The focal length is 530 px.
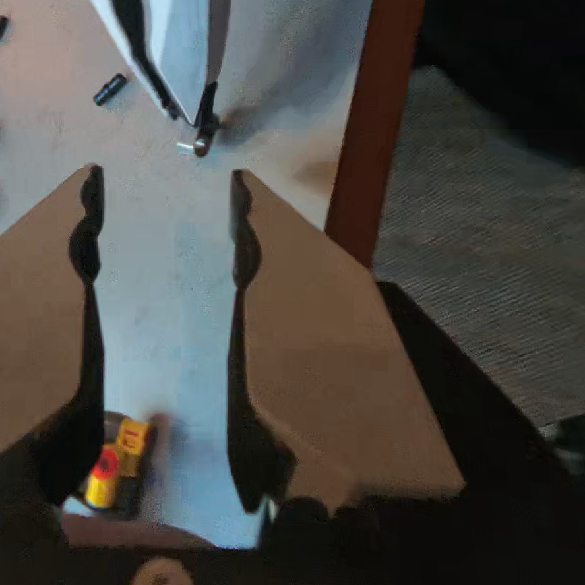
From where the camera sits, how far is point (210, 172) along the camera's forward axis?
6.61 inches

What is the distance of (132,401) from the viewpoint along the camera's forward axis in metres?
0.173

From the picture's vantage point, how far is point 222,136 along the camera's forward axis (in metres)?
0.167

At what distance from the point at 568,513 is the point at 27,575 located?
0.195 ft

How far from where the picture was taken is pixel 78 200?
0.345 ft

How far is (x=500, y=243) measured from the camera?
795mm

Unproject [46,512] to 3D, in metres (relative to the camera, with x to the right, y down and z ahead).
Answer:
(-0.028, 0.024, 0.058)

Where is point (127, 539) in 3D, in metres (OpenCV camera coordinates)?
(-0.044, 0.062, 0.137)

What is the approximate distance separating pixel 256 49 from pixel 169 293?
0.275 ft

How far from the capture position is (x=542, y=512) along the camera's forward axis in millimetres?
72

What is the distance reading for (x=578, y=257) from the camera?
0.755m

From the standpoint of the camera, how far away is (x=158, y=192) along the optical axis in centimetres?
17.9

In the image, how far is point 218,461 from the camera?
0.504 ft

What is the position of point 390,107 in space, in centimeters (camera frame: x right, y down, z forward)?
(2.6, -5.6, 16.3)
